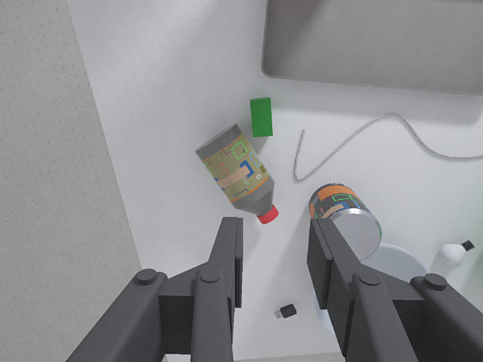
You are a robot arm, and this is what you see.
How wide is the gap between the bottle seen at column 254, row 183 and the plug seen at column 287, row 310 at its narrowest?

17.4 cm

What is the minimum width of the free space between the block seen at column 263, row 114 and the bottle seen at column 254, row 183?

0.8 cm

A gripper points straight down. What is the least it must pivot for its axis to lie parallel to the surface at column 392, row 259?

58 deg

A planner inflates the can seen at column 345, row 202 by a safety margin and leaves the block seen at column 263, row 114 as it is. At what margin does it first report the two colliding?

11.0 cm

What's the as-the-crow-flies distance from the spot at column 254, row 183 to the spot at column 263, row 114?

9.2 cm

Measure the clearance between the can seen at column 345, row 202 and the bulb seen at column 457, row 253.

14.2 cm

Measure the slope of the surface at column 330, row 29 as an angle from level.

0 deg

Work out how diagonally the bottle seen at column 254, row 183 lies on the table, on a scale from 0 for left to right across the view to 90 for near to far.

57 deg

